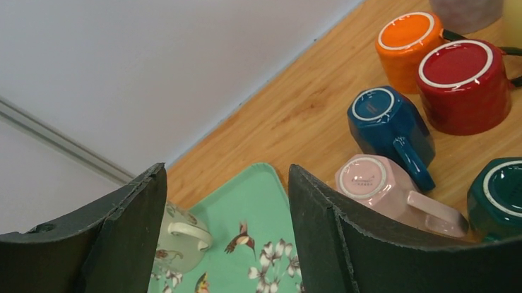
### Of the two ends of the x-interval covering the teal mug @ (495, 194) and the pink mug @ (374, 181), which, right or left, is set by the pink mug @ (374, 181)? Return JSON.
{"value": "left"}

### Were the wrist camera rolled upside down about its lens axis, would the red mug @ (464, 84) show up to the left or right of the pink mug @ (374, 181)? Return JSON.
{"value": "left"}

